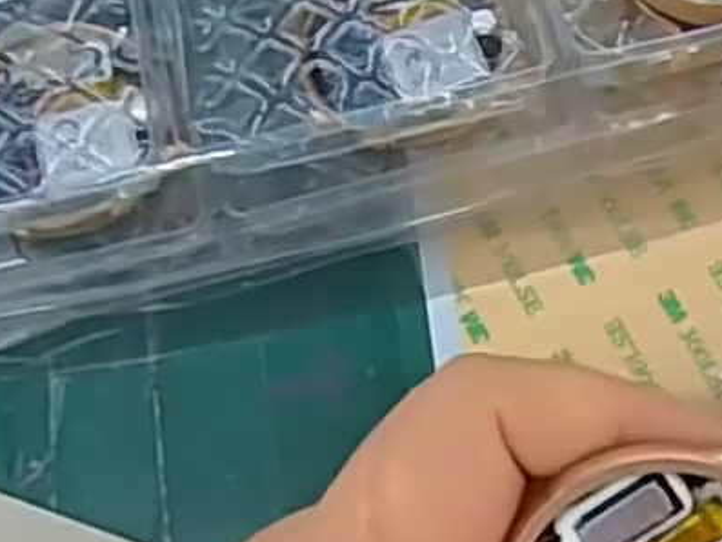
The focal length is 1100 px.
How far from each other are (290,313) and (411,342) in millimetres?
27

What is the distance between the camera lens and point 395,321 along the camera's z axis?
0.236m

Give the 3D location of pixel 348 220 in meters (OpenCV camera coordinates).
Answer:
(-0.002, -0.011, 0.239)

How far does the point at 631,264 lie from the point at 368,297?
57 millimetres

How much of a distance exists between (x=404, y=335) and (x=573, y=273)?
0.038 m

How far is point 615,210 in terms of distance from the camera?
0.235 metres

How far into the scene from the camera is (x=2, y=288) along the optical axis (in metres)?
0.229

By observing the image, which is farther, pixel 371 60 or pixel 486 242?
pixel 486 242

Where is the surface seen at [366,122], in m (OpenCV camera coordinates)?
(0.001, -0.027, 0.199)

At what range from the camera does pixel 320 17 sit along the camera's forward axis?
0.677ft

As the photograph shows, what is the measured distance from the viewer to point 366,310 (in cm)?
23.7

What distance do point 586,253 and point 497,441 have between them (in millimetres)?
97

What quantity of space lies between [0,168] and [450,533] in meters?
0.111

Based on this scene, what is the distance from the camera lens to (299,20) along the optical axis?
8.12 inches

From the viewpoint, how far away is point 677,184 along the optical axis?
235 mm

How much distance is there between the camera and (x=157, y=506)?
0.761ft

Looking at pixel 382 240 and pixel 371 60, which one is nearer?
pixel 371 60

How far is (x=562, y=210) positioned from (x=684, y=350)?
0.039m

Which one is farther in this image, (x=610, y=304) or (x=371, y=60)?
(x=610, y=304)

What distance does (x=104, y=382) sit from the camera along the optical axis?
0.789ft

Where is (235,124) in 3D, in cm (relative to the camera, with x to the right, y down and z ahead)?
(-2.2, -2.7, 20.1)
